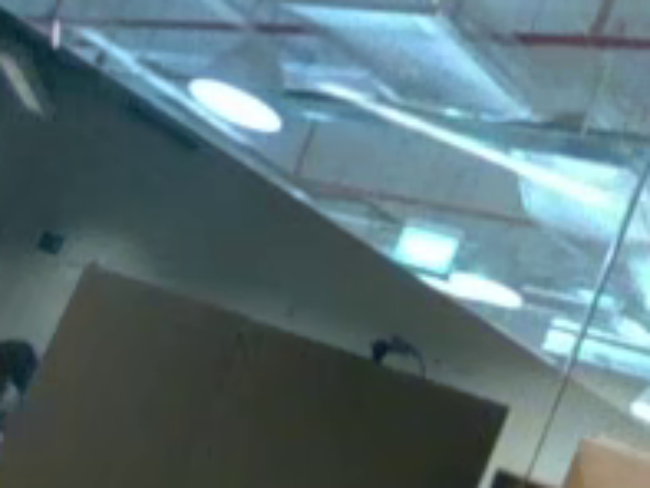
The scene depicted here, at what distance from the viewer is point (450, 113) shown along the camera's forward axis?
97.9 centimetres

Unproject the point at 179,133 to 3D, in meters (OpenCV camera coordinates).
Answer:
(-0.099, -0.074, 0.721)

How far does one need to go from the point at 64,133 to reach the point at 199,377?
8.73 inches

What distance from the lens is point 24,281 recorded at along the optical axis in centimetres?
65.2

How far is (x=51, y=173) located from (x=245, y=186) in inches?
6.60

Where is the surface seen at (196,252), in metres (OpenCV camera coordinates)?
(-0.093, 0.006, 0.756)

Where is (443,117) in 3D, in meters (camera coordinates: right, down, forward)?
(0.100, -0.111, 0.972)

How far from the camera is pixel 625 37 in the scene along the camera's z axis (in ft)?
3.800

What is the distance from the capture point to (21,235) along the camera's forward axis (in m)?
0.644

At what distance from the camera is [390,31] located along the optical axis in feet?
2.937

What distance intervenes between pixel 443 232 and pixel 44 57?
0.476 metres

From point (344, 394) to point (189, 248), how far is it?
0.760ft

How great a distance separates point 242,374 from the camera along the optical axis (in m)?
0.817

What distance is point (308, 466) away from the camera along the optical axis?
2.943ft

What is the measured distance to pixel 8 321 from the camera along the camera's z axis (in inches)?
25.55

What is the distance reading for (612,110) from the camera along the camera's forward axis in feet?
3.867

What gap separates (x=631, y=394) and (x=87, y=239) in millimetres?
883

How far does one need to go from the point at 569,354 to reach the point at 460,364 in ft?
0.780
